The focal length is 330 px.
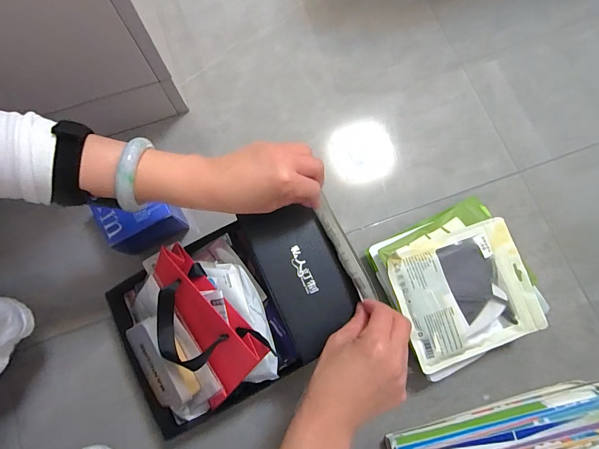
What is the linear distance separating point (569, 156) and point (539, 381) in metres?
0.367

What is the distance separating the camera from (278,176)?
0.311 metres

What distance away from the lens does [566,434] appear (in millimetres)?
363

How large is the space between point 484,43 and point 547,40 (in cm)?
10.5

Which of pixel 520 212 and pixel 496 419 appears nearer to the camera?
pixel 496 419

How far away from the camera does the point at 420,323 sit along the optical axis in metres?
0.408

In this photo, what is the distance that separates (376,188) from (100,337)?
0.472 metres

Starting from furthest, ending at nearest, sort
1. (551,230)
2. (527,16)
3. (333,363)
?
(527,16)
(551,230)
(333,363)

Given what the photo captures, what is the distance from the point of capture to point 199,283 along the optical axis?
1.188 ft

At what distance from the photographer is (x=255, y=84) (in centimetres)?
55.6

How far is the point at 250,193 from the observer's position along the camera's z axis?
31.4cm

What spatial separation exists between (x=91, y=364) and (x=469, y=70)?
761 millimetres

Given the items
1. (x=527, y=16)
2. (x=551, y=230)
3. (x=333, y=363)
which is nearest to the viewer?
(x=333, y=363)

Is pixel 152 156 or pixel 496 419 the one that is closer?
pixel 152 156

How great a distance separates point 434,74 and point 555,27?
22.3 cm

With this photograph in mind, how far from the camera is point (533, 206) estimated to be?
1.752 ft

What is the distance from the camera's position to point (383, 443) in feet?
1.455

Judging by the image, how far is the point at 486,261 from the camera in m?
0.439

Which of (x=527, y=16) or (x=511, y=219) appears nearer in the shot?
(x=511, y=219)

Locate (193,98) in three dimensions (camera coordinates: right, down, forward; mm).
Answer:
(-180, -213, 554)

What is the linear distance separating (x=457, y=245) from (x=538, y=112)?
326mm

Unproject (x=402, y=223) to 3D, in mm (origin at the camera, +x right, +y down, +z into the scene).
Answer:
(163, -2, 519)

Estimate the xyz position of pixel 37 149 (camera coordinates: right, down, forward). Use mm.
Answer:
(-205, -58, 256)
